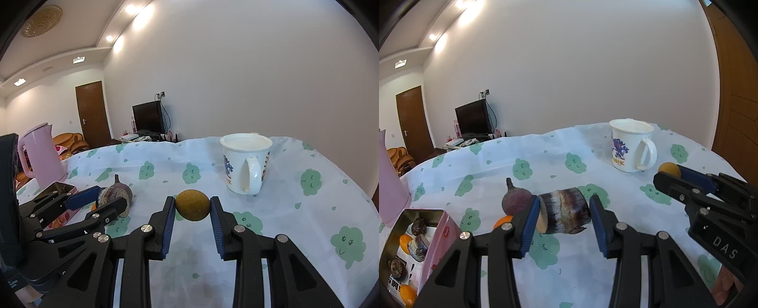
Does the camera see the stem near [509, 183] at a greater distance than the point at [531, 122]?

No.

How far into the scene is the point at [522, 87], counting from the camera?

1.273 meters.

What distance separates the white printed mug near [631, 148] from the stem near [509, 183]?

0.225 meters.

